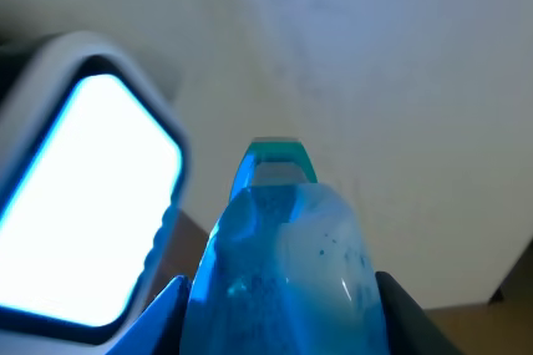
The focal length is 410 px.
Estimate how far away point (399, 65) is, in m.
0.227
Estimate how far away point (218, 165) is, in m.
0.289
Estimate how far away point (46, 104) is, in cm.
11.0
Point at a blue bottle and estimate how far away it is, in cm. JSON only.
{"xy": [285, 329], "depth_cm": 6.4}
